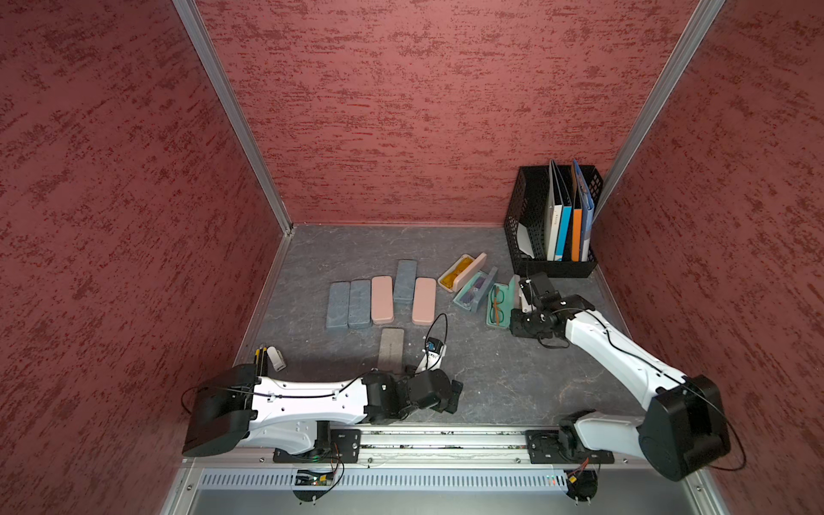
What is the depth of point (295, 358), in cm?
89.4
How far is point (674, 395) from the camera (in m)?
0.421
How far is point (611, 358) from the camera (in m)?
0.505
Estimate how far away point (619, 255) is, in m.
1.058
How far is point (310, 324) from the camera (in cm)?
96.1
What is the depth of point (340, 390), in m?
0.512
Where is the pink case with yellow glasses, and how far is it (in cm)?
(462, 271), 99.3 cm
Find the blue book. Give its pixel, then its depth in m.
(588, 211), 0.859 m
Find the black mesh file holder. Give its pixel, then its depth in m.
(525, 226), 1.215 m
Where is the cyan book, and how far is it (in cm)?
(563, 241), 96.4 cm
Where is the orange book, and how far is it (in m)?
(576, 217), 0.893 m
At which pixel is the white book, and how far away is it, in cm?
(553, 217), 89.7 cm
